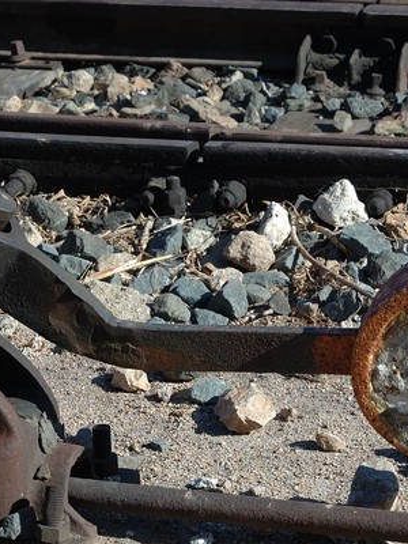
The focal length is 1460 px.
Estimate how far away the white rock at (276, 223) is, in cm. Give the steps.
Edge pixels: (274, 201), (274, 249)
Physical size: about 19.7 cm
Apparent size = 249 - 201 = 48 px
Depth = focal length * physical size / apparent size = 1460 * 19.7 / 48 = 599.2 cm
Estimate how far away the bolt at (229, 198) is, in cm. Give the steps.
Edge pixels: (215, 196), (247, 196)
Physical size: about 13.6 cm
Apparent size = 247 - 215 = 32 px
Depth = focal length * physical size / apparent size = 1460 * 13.6 / 32 = 620.5 cm
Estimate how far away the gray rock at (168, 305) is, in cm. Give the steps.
Edge pixels: (151, 303), (190, 318)
Physical size: about 15.8 cm
Apparent size = sqrt((190 - 151)^2 + (318 - 303)^2) = 42 px
Depth = focal length * physical size / apparent size = 1460 * 15.8 / 42 = 549.2 cm
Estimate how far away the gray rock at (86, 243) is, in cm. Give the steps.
Edge pixels: (63, 239), (112, 250)
Physical size: about 20.5 cm
Apparent size = sqrt((112 - 63)^2 + (250 - 239)^2) = 50 px
Depth = focal length * physical size / apparent size = 1460 * 20.5 / 50 = 598.6 cm
